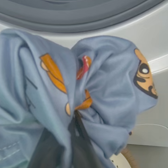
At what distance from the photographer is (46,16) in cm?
20.5

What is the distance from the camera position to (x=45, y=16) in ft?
0.67

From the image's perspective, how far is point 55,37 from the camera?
209 millimetres

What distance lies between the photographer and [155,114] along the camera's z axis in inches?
12.00

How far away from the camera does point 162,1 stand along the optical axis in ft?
0.58

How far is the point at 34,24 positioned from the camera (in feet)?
0.66

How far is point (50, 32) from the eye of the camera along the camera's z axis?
8.18 inches

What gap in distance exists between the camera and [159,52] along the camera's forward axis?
21.7 centimetres
